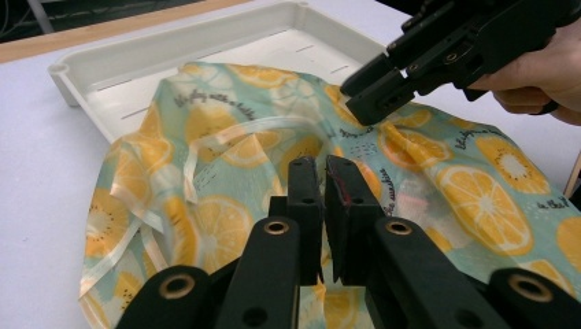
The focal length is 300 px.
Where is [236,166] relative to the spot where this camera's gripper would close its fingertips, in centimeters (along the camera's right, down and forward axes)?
(-4.0, -0.7, 5.3)

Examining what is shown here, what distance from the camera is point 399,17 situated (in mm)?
547

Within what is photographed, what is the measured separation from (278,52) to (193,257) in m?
0.317

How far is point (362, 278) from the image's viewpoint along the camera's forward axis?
8.1cm

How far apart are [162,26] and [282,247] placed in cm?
45.1

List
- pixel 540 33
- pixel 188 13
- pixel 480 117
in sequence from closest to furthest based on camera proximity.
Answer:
1. pixel 540 33
2. pixel 480 117
3. pixel 188 13

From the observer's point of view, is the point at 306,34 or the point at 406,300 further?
the point at 306,34

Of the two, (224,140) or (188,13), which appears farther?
(188,13)

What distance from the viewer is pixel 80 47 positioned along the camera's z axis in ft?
1.156

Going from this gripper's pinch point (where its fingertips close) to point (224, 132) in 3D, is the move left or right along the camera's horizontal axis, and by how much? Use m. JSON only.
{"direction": "left", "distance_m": 0.049}

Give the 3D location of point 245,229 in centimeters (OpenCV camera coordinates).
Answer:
(-2.2, 3.2, 14.6)

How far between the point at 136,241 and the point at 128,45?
23.2 cm

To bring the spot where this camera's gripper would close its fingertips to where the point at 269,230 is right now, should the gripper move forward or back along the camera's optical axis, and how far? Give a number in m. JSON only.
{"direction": "back", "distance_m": 0.042}

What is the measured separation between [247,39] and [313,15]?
9.9cm

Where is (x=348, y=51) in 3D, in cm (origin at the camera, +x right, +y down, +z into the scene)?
(7.8, -15.4, 40.2)

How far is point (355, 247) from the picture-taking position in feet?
0.262

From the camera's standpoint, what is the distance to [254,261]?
6.1cm

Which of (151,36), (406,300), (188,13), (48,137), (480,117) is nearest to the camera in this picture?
(406,300)

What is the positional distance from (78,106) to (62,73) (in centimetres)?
3.6

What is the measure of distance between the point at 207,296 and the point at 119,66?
1.101 ft

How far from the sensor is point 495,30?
152 mm

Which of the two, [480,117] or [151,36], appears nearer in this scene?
[151,36]

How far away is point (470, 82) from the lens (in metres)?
0.162

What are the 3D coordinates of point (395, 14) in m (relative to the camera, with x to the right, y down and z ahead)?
(0.196, -0.283, 0.556)

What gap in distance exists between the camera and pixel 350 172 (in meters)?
0.098

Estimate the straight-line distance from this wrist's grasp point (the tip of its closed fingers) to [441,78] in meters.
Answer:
0.114

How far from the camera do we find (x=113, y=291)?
169 mm
